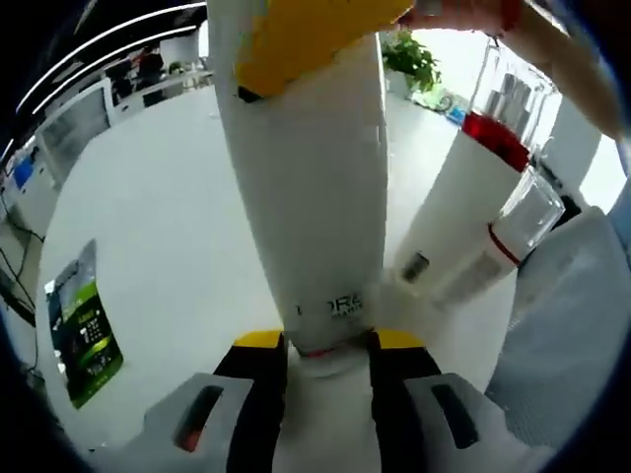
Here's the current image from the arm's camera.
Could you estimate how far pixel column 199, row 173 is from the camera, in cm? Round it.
22
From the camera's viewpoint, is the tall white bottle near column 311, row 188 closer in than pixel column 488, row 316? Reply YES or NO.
YES
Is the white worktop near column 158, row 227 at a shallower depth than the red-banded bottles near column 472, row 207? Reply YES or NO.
NO
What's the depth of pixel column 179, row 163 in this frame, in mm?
231
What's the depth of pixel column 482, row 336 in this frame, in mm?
123
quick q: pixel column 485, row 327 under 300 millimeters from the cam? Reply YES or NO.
YES
